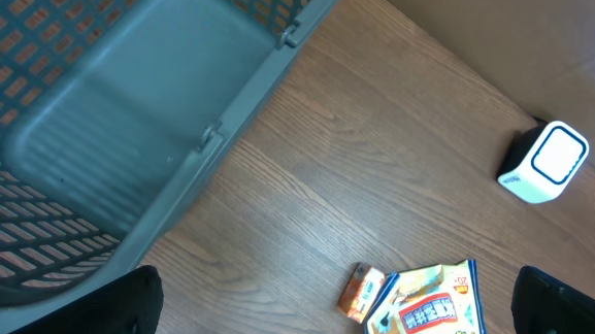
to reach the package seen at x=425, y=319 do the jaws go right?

yes

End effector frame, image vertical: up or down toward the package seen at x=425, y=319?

down

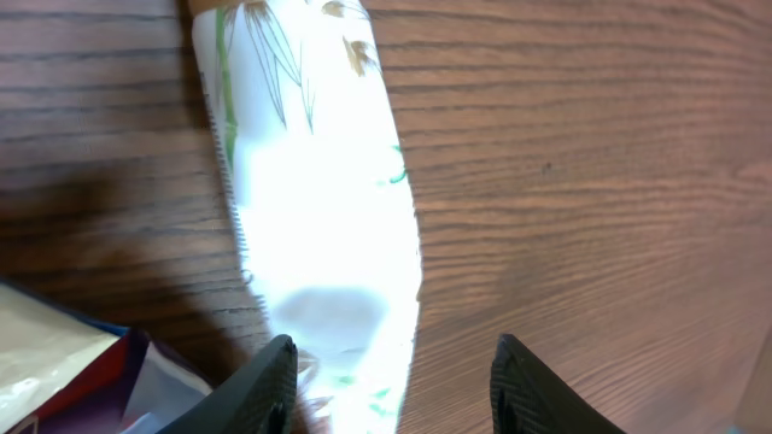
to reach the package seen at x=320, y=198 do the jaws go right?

no

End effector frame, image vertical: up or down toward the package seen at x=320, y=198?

up

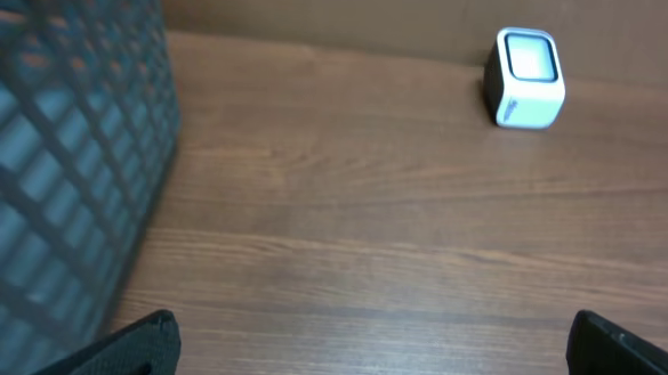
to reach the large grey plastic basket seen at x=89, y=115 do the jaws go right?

no

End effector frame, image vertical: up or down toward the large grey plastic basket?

up

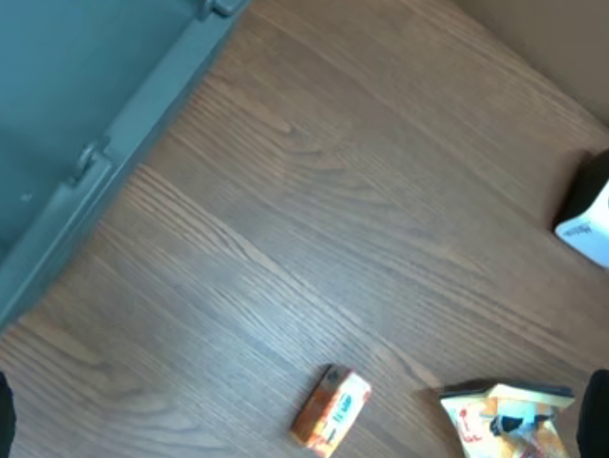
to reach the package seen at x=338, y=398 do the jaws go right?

yes

